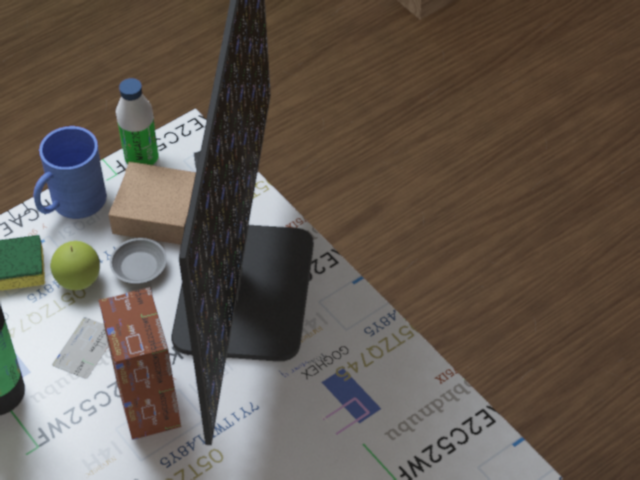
**Question:** Please compute the straight-line distance between the mug located at (75,183) and the bottle located at (136,125). Give it in m. Digits only.
**Answer:** 0.12

**Question:** Between the box located at (152,203) and the spot at (593,409), what's the distance, in m? Digits only.
**Answer:** 0.97

**Question:** Assess if the box located at (152,203) is at a larger distance from the camera than the spot at (493,155). Reply YES or NO.
**Answer:** NO

**Question:** Is the spot at (129,169) nearer than 1 m to the camera or not? Reply YES or NO.
**Answer:** NO

**Question:** Would you say the bottle located at (136,125) sits under 1 m away from the camera? Reply YES or NO.
**Answer:** NO

**Question:** Estimate how far the spot at (129,169) lies from the spot at (251,235) in the physical scene. Give it in m. Digits only.
**Answer:** 0.20

